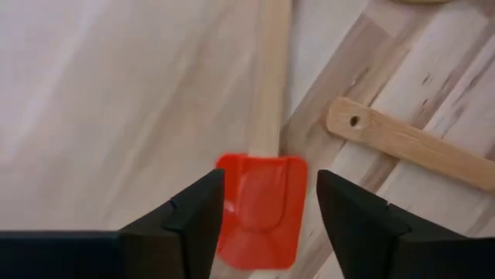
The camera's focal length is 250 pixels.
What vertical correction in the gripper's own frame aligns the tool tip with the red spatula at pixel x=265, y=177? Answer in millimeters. down 23 millimeters
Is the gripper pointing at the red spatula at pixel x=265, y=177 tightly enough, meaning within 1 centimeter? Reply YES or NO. NO
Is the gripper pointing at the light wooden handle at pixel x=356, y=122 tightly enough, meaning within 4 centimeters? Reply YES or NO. NO
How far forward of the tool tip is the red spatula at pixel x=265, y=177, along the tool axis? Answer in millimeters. 50 millimeters
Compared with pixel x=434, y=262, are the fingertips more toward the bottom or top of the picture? top
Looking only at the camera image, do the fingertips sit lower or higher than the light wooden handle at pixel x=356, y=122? lower
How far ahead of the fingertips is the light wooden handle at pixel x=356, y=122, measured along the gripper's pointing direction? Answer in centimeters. 6.8 centimeters
